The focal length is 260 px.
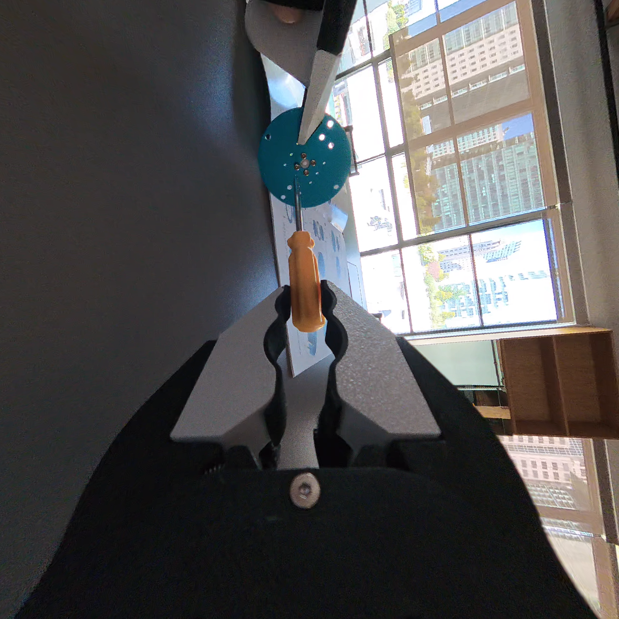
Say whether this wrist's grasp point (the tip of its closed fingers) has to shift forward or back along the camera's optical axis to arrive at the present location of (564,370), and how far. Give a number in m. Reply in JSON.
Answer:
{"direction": "forward", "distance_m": 2.455}

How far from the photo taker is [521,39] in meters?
2.805

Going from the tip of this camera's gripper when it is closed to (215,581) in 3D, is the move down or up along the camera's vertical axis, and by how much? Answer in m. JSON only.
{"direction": "down", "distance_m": 0.055}

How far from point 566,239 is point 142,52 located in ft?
11.923

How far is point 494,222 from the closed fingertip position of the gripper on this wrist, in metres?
3.702

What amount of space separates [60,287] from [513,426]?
3.406 m

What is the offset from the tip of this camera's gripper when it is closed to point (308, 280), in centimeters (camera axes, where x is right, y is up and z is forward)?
(0.1, 0.2, -1.1)

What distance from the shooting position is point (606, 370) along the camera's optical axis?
7.774ft

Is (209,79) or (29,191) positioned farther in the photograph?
(209,79)

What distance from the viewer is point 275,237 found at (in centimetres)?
25.4

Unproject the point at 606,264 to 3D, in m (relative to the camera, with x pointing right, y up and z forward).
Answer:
(2.805, 0.428, 2.452)

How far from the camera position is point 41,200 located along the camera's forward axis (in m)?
0.093

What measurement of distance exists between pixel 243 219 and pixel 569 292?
364.2cm

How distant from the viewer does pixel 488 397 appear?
9.742ft

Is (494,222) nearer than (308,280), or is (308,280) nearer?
(308,280)

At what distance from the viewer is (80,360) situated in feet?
0.322

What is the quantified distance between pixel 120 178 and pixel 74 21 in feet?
0.212

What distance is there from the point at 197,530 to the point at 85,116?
0.157m

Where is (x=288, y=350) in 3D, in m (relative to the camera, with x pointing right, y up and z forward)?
(-0.020, -0.040, 0.252)

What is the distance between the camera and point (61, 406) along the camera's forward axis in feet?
0.299

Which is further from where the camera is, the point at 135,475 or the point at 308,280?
the point at 308,280

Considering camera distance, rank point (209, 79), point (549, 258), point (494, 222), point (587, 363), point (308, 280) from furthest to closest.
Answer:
1. point (494, 222)
2. point (549, 258)
3. point (587, 363)
4. point (209, 79)
5. point (308, 280)

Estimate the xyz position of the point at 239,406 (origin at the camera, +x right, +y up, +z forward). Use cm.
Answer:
(-1.9, -2.6, 7.1)

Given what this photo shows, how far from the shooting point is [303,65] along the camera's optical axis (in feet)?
0.540

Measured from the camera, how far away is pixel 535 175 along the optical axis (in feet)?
9.320

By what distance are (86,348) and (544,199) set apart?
3.965 m

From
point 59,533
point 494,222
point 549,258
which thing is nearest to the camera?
point 59,533
